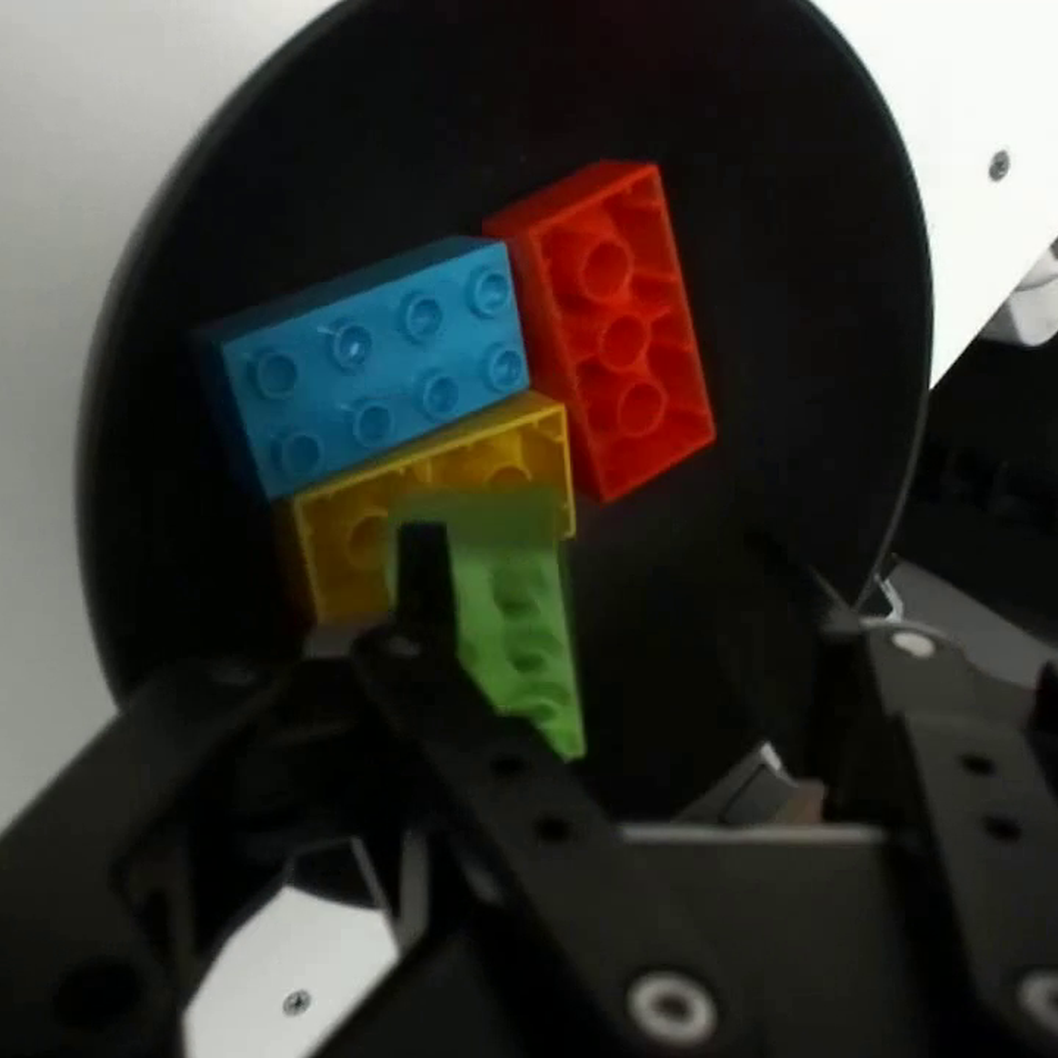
> Longest visible extent of the red block near x=623, y=332?
(a) 36 mm
(b) 58 mm
b
> Could you work out the distance between the green block near x=534, y=632 and the yellow block near x=346, y=556?
(a) 36 mm
(b) 17 mm
(c) 12 mm
(d) 25 mm
a
> How far does the blue block near x=372, y=368 lie from the point of view of this shot?
(a) 179 mm
(b) 125 mm
(c) 88 mm
a
> Can you estimate how wide the red block near x=623, y=332 actually is?
(a) 17 mm
(b) 56 mm
(c) 10 mm
(d) 31 mm
d
